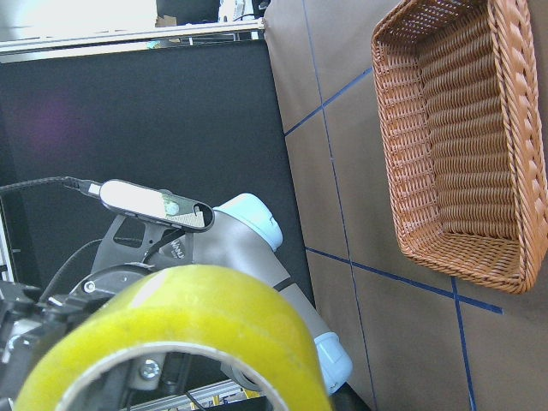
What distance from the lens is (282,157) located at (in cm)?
139.7

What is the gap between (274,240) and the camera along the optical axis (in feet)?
1.567

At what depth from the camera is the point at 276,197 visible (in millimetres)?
1395

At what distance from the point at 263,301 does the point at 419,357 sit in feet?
2.369

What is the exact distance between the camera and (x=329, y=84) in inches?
36.53

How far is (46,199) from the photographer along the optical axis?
1232mm

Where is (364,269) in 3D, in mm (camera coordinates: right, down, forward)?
(208, 152, 925)

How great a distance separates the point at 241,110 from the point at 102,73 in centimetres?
46.4

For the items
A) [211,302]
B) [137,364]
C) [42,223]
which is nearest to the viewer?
[211,302]

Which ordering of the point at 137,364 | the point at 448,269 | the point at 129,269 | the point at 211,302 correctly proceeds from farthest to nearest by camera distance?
the point at 448,269 → the point at 129,269 → the point at 137,364 → the point at 211,302

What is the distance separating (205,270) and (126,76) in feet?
4.305

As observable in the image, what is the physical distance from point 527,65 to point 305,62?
0.721 meters

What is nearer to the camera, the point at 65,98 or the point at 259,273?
the point at 259,273

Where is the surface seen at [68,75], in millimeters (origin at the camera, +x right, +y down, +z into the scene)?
(-658, -410, 1261)

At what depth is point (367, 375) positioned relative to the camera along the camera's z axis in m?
1.027

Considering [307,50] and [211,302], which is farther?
[307,50]

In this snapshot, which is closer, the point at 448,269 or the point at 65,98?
the point at 448,269

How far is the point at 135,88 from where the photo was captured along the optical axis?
1302mm

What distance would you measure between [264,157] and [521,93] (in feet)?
3.391

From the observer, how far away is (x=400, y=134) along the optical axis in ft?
1.917

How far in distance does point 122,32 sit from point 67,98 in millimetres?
277

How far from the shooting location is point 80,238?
1.255 meters

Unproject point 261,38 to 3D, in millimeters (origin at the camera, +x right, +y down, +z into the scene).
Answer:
(-47, -576, 1380)
